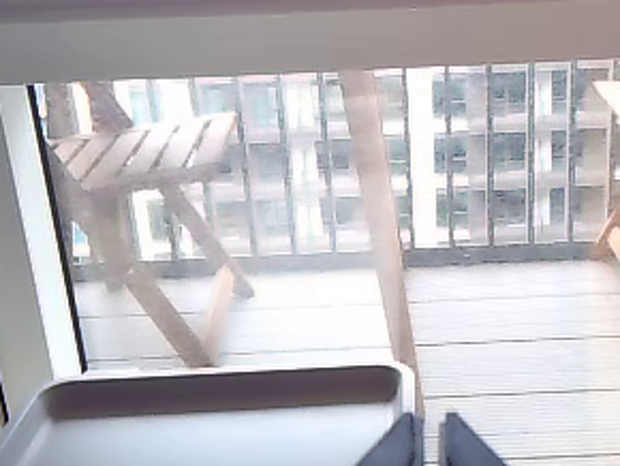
- The spot at pixel (512, 439) closer than the spot at pixel (214, 30)?
- No.
- Find the real distance, not the image one, between the spot at pixel (71, 56) and the spot at pixel (125, 50). (in centimetres)
- 3.7 cm.
- Distance of the spot at pixel (187, 259) from the lens (centimetres)?
- 82.5 cm.
- farther from camera: the spot at pixel (71, 56) than the spot at pixel (349, 313)?
- No.
- What's the extra depth of the spot at pixel (597, 415) beyond the spot at pixel (125, 50) (centimetres)?
- 17.9 cm.
- How much distance lies between the spot at pixel (512, 439) and the spot at pixel (214, 30), point to point (centimetres)?
- 46.2 cm.
